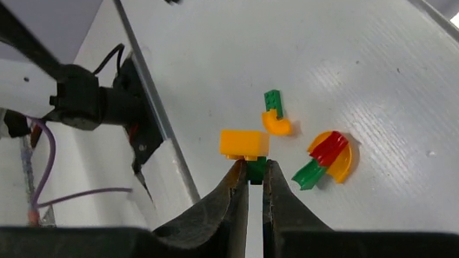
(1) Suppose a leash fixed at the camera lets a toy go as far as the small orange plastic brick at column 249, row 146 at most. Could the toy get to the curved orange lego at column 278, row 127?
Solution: no
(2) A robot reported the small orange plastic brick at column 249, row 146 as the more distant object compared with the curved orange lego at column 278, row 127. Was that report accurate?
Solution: no
